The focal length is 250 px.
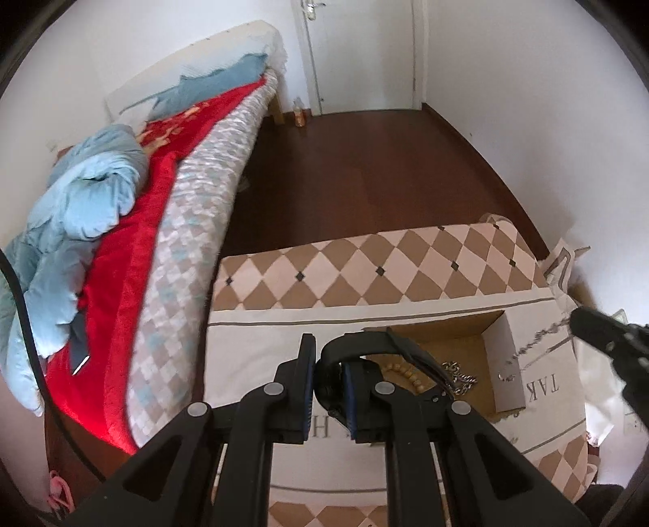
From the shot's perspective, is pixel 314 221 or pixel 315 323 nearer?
pixel 315 323

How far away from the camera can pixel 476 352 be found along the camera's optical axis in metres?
0.279

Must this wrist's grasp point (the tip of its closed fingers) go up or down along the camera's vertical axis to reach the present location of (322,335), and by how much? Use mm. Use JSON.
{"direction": "down", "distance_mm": 46}

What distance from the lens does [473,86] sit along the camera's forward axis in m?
0.930

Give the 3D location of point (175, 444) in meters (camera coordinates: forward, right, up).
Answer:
(0.051, -0.045, -0.050)

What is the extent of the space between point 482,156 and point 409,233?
123.1cm

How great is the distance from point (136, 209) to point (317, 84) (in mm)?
1737

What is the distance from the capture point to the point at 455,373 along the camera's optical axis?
0.874ft

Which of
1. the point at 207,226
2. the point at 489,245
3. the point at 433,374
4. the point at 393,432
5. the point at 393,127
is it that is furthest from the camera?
the point at 393,127

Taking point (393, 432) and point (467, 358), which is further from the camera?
point (467, 358)

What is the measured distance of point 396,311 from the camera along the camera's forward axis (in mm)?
330

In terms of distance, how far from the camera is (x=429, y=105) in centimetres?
158.6

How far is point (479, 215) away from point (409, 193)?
36.3cm

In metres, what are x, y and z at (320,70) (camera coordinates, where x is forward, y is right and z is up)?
(1.418, -0.046, 1.556)

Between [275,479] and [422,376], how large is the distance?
8.86 inches

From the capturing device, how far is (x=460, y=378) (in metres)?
0.263

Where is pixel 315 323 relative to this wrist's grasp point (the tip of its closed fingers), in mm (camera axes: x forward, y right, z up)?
(204, -15, -32)

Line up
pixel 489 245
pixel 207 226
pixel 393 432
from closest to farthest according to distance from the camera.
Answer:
pixel 393 432 < pixel 489 245 < pixel 207 226

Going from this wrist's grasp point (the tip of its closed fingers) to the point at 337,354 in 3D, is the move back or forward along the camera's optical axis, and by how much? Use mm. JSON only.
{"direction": "back", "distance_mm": 28}

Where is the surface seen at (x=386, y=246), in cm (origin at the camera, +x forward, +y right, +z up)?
(38.9, 9.6, 4.5)

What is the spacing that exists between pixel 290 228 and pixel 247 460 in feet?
3.497

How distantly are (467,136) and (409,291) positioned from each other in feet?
4.857

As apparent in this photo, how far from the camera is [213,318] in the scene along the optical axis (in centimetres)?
35.7

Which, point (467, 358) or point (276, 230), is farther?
point (276, 230)

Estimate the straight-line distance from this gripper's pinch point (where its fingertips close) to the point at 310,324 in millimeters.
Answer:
208

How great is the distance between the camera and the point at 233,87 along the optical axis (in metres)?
1.090

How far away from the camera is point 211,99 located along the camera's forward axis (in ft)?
3.492
